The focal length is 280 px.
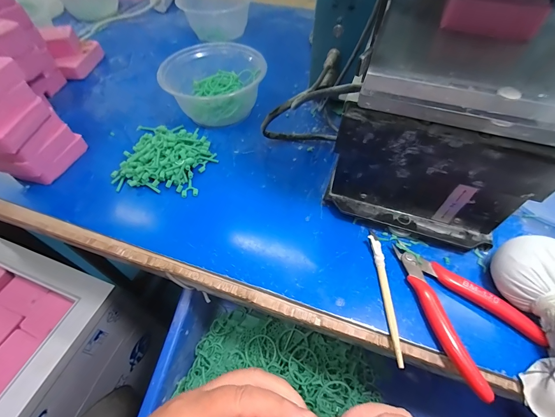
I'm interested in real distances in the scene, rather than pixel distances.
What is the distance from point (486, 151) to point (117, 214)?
33.7 cm

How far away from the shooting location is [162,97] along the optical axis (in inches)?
16.66

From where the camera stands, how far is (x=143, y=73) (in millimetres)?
465

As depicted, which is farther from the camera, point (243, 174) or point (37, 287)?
point (37, 287)

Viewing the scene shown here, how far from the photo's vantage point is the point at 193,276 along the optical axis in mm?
259

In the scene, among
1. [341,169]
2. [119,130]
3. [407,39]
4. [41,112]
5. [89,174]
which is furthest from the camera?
[119,130]

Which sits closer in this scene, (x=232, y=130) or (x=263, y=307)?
(x=263, y=307)

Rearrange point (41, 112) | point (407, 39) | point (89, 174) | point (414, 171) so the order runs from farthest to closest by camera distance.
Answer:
point (89, 174)
point (41, 112)
point (414, 171)
point (407, 39)

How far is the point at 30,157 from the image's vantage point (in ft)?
0.95

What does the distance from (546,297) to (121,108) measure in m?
0.51

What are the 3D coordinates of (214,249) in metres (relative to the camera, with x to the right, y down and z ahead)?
(-0.060, 0.040, 0.269)

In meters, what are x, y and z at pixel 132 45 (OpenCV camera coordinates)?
(-0.266, -0.299, 0.515)

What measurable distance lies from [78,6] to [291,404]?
0.82 metres

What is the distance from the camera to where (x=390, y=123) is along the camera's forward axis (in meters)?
0.20

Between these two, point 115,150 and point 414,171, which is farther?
point 115,150

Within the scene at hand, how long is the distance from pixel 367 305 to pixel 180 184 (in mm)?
225

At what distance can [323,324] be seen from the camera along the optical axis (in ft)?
0.77

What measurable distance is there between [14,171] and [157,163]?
146 millimetres

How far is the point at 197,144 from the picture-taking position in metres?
0.34

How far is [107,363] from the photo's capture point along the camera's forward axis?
0.45 metres

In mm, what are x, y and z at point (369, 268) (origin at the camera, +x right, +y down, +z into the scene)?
(84, 55, 256)

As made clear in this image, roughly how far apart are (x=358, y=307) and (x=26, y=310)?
481 mm

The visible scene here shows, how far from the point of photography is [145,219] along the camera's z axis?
11.73 inches
